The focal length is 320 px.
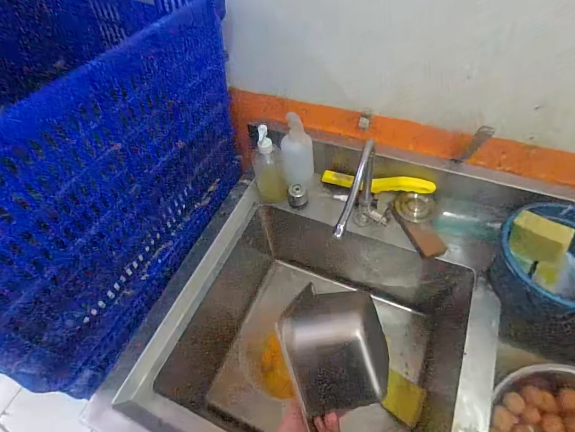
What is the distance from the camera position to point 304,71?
0.693 meters

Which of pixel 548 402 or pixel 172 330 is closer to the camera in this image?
pixel 172 330

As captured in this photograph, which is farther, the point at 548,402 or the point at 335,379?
the point at 548,402

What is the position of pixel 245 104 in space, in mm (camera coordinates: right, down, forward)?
(-100, -261, 760)

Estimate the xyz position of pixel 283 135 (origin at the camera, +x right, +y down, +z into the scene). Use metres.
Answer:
(-0.009, -0.178, 0.717)

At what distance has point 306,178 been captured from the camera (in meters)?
0.748

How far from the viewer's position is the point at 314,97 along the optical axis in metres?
0.717

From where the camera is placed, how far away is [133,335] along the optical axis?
2.064 feet

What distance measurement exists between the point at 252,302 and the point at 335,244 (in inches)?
11.71

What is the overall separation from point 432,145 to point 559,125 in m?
0.199

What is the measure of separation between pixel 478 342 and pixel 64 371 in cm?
68.7

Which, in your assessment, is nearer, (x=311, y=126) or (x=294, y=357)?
(x=294, y=357)

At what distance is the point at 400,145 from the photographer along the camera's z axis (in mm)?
688

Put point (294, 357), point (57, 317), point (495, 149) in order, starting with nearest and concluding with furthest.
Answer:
point (294, 357)
point (57, 317)
point (495, 149)

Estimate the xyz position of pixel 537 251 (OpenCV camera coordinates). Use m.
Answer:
(0.454, 0.064, 0.587)

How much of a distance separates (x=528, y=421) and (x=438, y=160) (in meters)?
0.602

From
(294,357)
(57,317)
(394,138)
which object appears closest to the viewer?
(294,357)

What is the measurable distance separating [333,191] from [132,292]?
482mm

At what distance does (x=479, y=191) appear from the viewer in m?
0.775

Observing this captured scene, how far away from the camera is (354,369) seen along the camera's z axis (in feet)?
1.374

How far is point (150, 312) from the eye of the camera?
25.89 inches

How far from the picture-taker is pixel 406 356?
2.795ft

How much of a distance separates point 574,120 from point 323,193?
1.549 ft
